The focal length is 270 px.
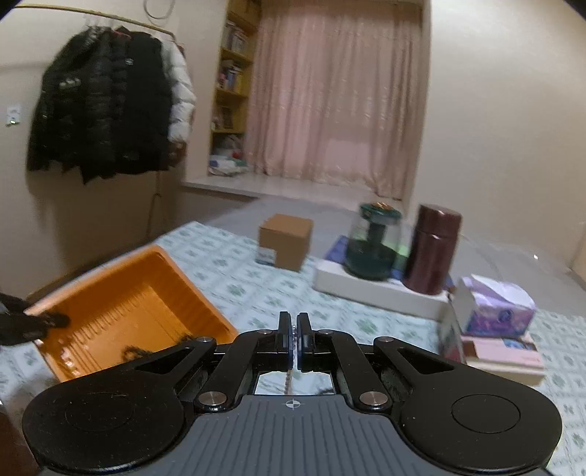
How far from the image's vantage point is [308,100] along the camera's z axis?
2120mm

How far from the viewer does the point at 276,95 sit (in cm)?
218.2

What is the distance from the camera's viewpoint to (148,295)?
422 mm

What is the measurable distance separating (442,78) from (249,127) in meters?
1.718

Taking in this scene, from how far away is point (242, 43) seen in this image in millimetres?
2057

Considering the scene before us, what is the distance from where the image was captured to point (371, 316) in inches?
22.57

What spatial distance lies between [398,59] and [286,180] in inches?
55.79

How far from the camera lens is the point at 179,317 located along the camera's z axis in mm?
435

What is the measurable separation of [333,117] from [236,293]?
193.4 cm

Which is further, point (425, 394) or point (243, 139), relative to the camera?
point (243, 139)

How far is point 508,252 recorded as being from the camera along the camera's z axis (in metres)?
1.129

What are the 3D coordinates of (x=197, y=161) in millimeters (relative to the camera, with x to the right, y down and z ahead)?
(-705, -572, 1892)

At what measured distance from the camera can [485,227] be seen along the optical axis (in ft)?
4.093

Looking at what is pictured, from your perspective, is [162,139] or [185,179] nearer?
[162,139]

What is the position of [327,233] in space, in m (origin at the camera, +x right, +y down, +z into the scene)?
(0.135, -0.020, 1.070)

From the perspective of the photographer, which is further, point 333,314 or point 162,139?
point 162,139

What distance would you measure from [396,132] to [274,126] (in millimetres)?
1026
